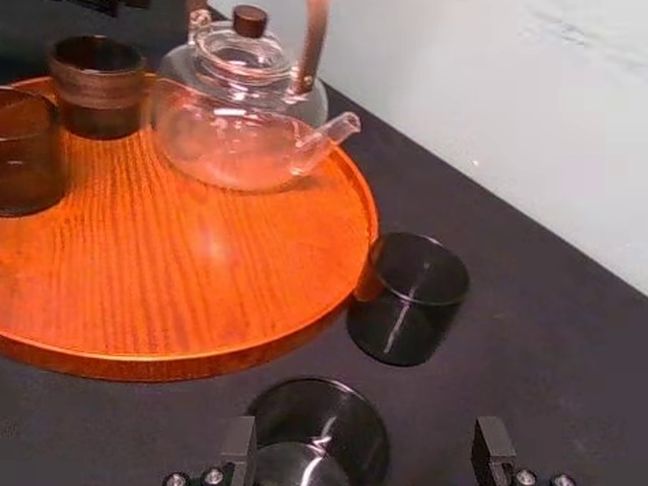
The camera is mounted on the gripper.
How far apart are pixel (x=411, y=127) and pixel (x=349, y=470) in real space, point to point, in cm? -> 40.8
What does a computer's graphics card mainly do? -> It produces the images that are shown on the screen.
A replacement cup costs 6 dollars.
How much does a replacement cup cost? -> A replacement cup costs 6 dollars.
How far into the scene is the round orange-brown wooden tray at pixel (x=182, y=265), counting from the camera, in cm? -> 35.8
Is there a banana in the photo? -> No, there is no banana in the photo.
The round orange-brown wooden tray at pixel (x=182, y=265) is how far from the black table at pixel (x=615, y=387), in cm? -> 31.0
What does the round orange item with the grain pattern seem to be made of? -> Wood
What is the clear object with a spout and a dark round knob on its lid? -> It is a teapot.
